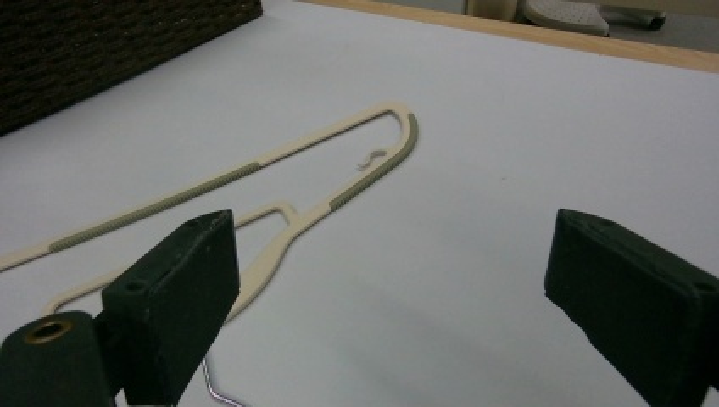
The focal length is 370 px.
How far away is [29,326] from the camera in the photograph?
60mm

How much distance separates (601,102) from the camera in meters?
0.304

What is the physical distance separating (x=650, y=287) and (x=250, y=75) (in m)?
0.400

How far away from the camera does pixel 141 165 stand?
0.299 m

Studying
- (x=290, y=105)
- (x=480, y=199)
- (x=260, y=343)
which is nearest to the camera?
(x=260, y=343)

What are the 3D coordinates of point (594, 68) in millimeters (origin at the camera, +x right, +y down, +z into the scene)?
(221, -126, 343)

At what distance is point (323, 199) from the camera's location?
0.254m

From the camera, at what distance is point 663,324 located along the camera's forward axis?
0.067 metres

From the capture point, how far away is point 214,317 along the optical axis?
81 mm

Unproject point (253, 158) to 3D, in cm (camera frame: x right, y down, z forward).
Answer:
(-8.3, -3.5, 29.1)

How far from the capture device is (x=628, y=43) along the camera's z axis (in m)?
0.414

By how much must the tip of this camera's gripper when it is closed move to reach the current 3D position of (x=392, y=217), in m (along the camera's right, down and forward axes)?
(0.013, 0.003, 0.124)

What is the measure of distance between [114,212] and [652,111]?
1.366 feet

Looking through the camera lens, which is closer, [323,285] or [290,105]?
[323,285]

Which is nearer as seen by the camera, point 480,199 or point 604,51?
point 480,199

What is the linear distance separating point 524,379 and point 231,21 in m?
0.515

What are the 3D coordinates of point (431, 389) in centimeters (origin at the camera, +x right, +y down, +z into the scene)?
(3.2, 8.3, 16.3)

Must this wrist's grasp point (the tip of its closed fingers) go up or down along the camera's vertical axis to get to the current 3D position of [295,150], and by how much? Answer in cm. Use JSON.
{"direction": "up", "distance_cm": 4.9}

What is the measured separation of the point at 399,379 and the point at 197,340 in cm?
11.9

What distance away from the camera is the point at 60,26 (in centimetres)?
34.7

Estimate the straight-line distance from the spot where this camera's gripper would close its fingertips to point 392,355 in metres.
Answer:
0.091

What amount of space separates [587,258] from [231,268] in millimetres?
84

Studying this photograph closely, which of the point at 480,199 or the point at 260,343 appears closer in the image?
the point at 260,343

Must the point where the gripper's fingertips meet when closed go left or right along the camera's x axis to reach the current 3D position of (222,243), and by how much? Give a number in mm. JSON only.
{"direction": "left", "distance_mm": 41}

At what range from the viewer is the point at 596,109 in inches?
11.74

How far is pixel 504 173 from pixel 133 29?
0.408 meters

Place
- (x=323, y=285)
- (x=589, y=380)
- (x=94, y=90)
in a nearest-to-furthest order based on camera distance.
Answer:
(x=589, y=380) < (x=323, y=285) < (x=94, y=90)
